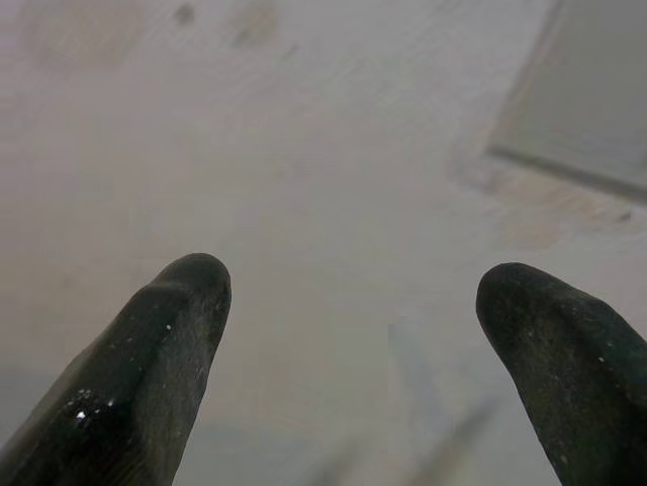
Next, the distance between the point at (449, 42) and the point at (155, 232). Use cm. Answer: 22.7 centimeters
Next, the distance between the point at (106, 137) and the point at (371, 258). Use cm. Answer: 19.1 centimeters
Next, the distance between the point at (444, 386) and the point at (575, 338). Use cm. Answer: 27.6 centimeters
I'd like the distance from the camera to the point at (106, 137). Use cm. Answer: 26.7 centimeters
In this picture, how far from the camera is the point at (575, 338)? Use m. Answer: 0.070 meters
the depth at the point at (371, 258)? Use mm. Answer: 282 millimeters
